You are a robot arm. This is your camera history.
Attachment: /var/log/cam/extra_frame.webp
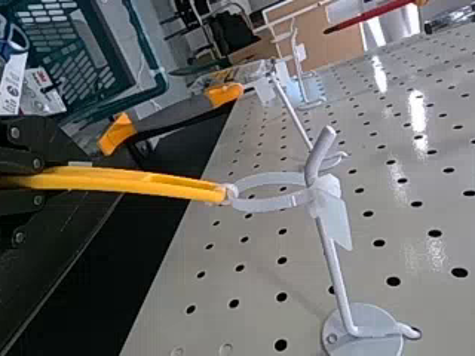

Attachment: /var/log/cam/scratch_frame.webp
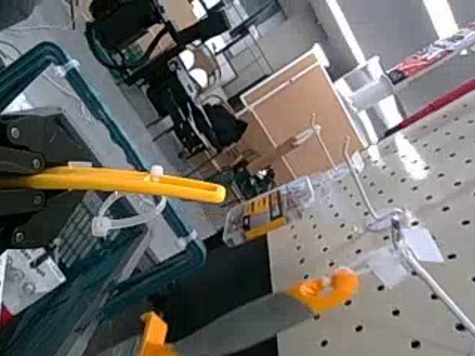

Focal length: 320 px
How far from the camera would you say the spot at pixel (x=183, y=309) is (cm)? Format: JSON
{"estimate_cm": 55.2}
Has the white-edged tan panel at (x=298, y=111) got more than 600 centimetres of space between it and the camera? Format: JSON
{"estimate": false}
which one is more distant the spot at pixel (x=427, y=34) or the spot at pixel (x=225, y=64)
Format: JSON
{"estimate": "spot at pixel (x=225, y=64)"}
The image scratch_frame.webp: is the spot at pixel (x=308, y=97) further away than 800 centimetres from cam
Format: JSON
{"estimate": false}
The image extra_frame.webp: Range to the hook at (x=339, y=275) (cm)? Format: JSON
{"estimate_cm": 12.7}
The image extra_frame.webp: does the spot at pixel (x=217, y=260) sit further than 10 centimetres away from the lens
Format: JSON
{"estimate": true}
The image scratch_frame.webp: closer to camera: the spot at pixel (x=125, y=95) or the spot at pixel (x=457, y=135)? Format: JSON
{"estimate": "spot at pixel (x=457, y=135)"}
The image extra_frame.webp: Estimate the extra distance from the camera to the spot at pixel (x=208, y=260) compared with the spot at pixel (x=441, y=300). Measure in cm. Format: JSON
{"estimate_cm": 8.5}
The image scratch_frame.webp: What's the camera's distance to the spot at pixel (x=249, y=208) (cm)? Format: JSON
{"estimate_cm": 35.8}
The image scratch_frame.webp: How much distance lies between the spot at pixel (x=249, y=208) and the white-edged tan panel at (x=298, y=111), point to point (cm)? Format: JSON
{"estimate_cm": 317.8}
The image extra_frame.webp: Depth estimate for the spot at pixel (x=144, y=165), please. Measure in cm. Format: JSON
{"estimate_cm": 71.2}
